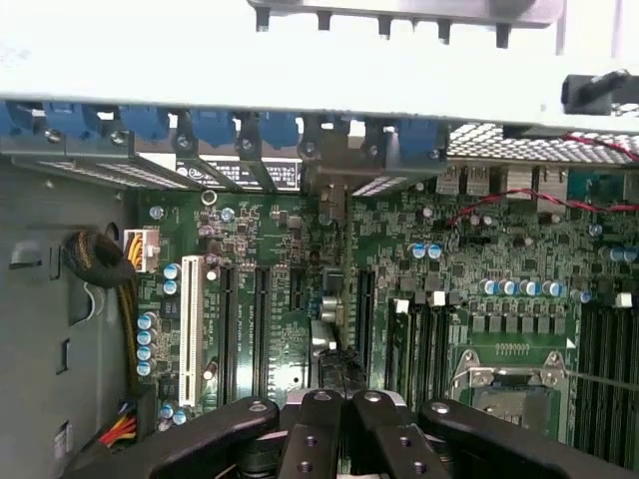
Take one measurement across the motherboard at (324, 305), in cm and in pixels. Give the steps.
Actual size ≈ 27.4 cm
Endpoints: (139, 298), (581, 315)
Size in pixels = √((581 − 139)² + (315 − 298)²) = 442 px
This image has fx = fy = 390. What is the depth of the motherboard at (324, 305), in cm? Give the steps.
Depth = focal length × actual size ÷ size in pixels = 390 × 27.4 ÷ 442 = 24.2 cm
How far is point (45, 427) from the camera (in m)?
0.164
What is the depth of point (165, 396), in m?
0.232
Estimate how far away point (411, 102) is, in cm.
8.7
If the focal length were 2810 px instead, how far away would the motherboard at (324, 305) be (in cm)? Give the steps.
Depth = focal length × actual size ÷ size in pixels = 2810 × 27.4 ÷ 442 = 174.2 cm
